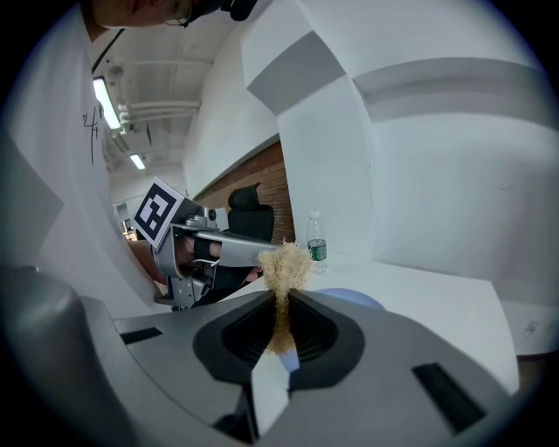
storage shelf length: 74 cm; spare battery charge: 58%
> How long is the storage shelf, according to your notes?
The storage shelf is 74 cm long.
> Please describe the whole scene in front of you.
Your gripper is over a white tabletop, holding a bushy, straw-coloured item between its dark fingertips. A clear bottle with a green label stands on the table, and a metallic robotic device with a black-and-white square marker is to the left. Behind them are white walls, a section of brick and a black chair.
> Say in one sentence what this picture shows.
A gripper with dark fingertips holds a tan, frayed, fibrous object above a white table, with a plastic bottle and another robotic device in the background.
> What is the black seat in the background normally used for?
It is normally used for sitting on.
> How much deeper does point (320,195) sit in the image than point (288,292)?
Approx. 44.9 cm
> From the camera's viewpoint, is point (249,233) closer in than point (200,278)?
No
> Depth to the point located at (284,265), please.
Approx. 10.9 cm
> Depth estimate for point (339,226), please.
Approx. 53.0 cm
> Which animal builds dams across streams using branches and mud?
Beavers build dams from branches and mud.
